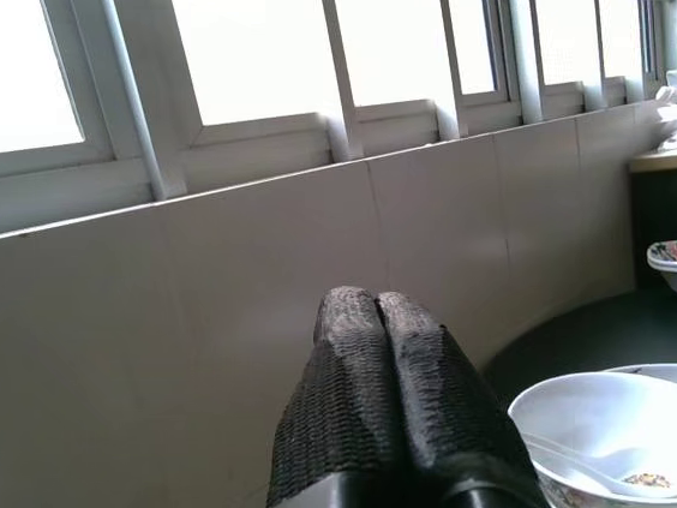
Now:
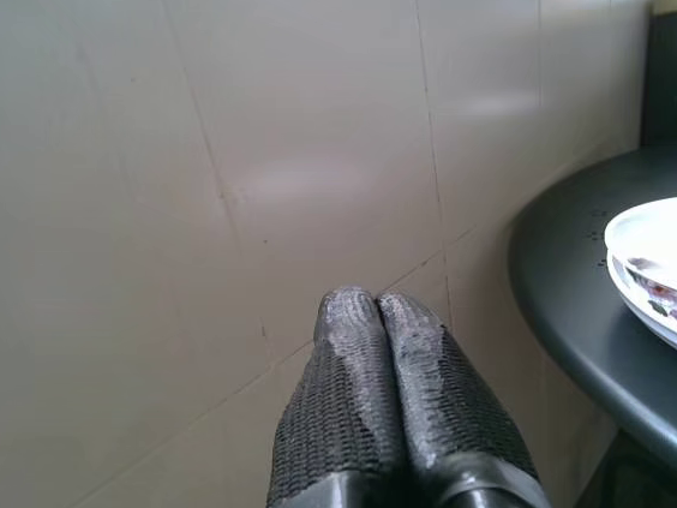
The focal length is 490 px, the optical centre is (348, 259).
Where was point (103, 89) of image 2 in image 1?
[120, 303]
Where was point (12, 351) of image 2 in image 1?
[35, 488]
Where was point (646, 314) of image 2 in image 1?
hidden
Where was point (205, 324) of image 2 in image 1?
[183, 467]
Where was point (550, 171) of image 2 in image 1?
[525, 319]
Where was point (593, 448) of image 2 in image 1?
out of view
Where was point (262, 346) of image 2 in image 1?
[230, 485]
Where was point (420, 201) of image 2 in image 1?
hidden
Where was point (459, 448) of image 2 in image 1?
on the gripper
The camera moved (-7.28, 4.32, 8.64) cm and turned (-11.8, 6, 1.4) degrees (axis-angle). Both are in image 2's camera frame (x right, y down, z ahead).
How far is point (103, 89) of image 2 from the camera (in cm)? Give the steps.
In image 1: (120, 303)
Lens distortion: small
Corrected for the turn = (120, 303) rotated by (11.8, -6, -1.4) degrees = (54, 208)
Disparity in y = 208 − 89 = 119 px
Pixels from centre = 208 − 259 = -51 px
Depth = (focal length × move down − pixels from centre × move ahead) ÷ disparity = (490 × 4.32 − (-51) × 8.64) ÷ 119 = (2116.8 − (-440.64)) ÷ 119 = 2557.44 ÷ 119 = 21.5 cm
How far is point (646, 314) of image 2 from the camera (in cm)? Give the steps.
In image 1: hidden, so can't triangulate
Depth by eye ≈ 26.4 cm
